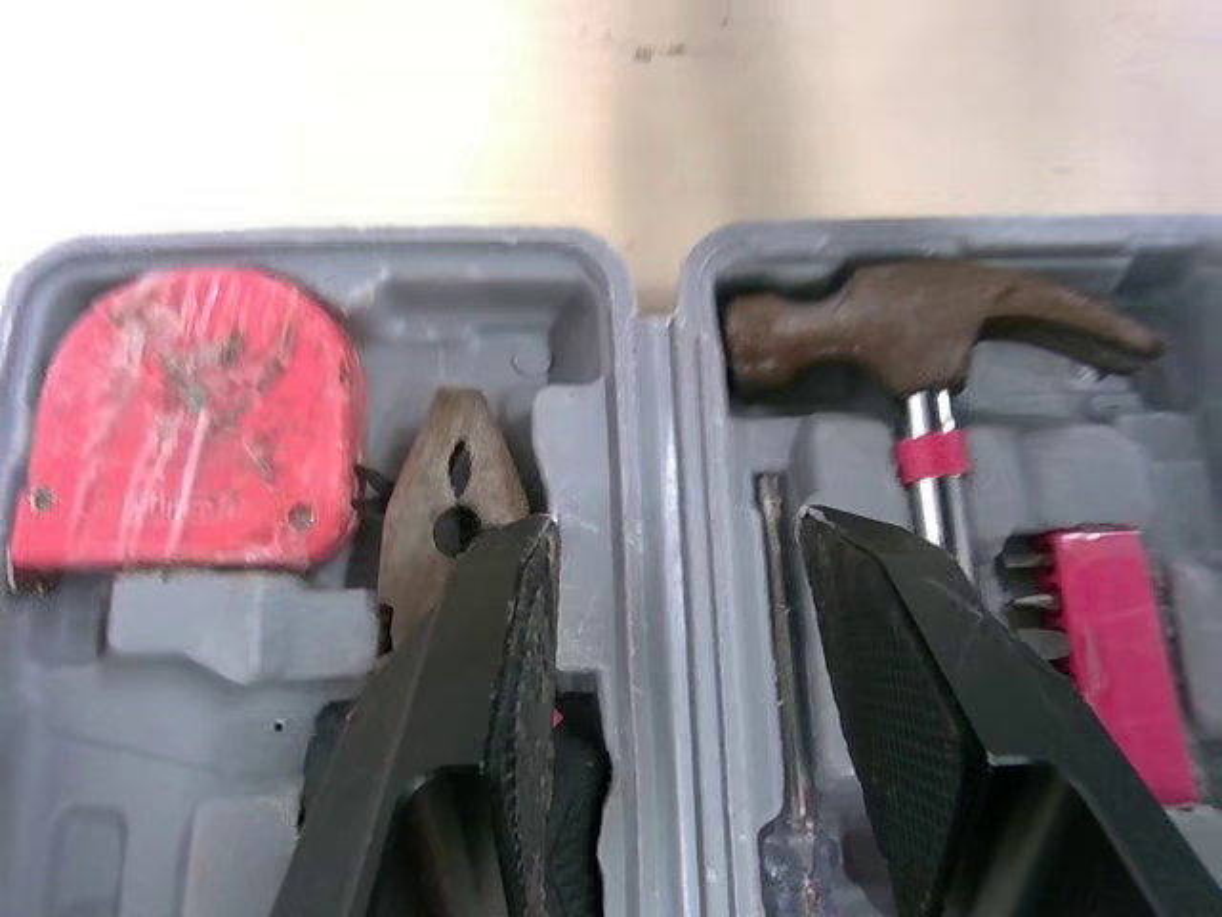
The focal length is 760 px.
Quick one: is the red tape measure @ column 182, row 421 under 3 cm wide? (yes/no)

No.

Guess how far the red tape measure @ column 182, row 421 is from the lens. Give it in cm. Just the number.

13.2

